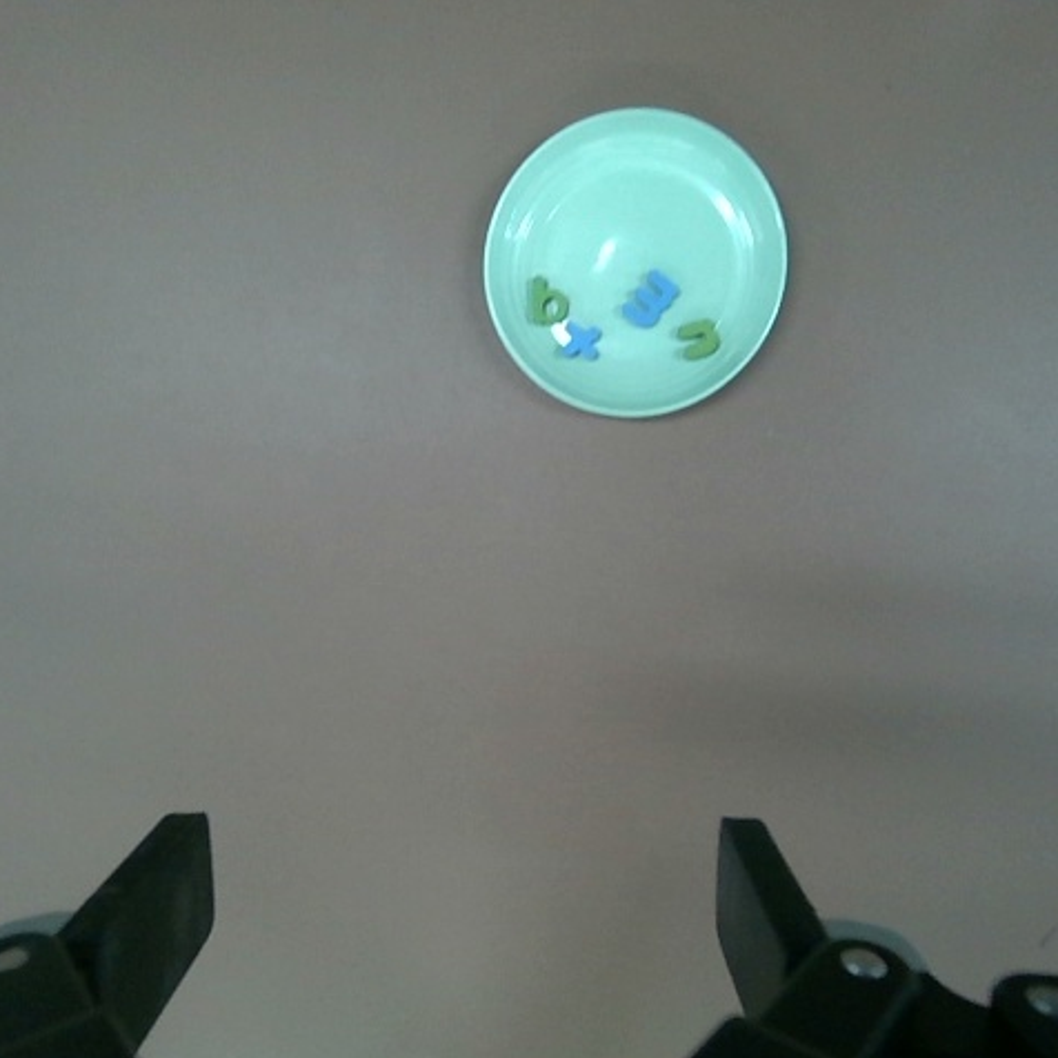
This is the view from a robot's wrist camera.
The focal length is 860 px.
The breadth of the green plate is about 200 mm.
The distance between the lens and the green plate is 583 mm.
